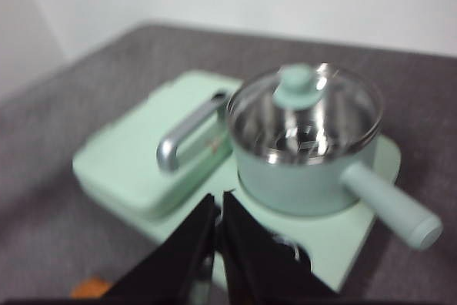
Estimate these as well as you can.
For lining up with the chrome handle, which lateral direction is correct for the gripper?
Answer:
left
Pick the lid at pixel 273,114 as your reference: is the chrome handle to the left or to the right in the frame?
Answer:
left
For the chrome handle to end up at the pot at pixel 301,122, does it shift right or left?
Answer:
right
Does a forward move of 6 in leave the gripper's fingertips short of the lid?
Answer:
yes
